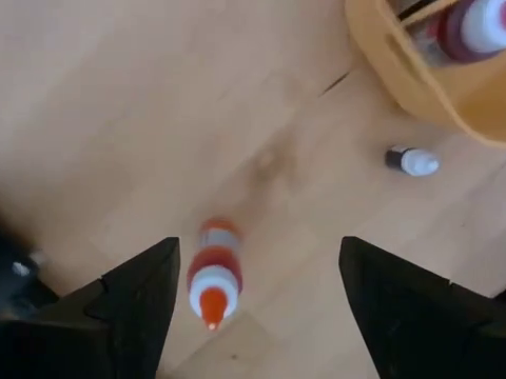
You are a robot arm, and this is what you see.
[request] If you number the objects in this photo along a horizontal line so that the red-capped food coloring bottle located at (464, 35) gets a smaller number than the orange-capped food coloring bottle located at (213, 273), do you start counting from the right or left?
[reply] Right
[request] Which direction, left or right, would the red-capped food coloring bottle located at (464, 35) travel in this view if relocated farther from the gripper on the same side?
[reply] Right
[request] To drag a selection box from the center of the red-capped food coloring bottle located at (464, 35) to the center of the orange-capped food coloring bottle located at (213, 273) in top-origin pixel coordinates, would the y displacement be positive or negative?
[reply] Positive
